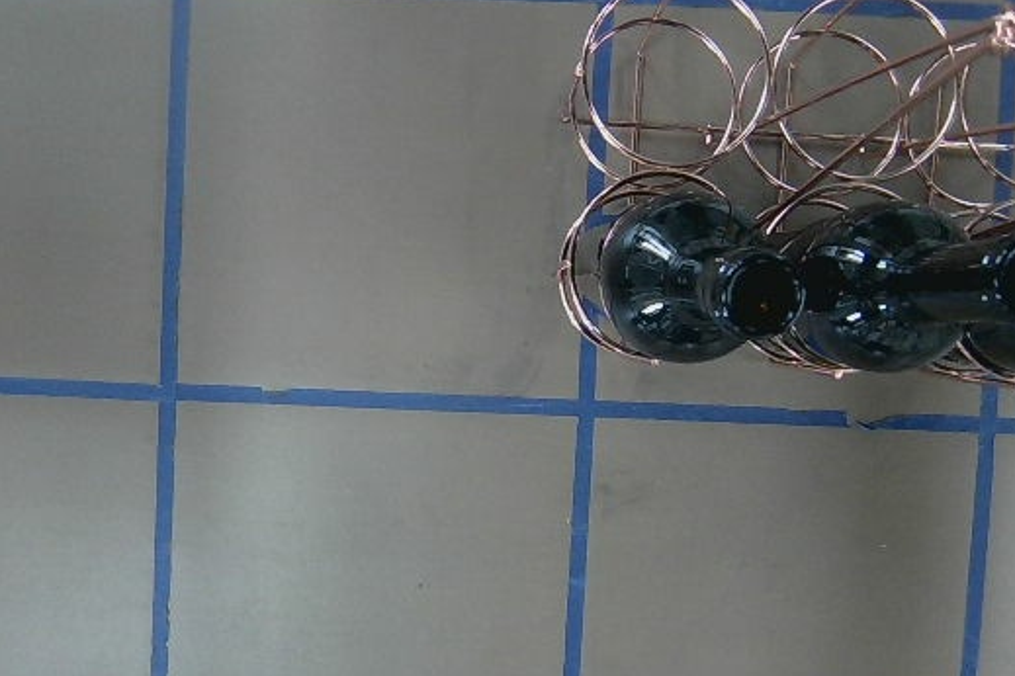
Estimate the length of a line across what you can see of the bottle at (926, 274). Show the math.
Real span ≈ 6.4 cm
Opposite edges: (926, 208), (926, 362)
Apparent span = 362 - 208 = 154 px
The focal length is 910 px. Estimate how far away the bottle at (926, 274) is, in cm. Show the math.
Distance = focal length · real span / apparent span = 910 · 6.4 / 154 = 37.8 cm
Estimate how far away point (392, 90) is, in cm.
52.2
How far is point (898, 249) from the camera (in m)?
0.36
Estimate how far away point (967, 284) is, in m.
0.30
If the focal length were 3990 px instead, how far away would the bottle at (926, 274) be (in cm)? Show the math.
Distance = focal length · real span / apparent span = 3990 · 6.4 / 154 = 165.8 cm
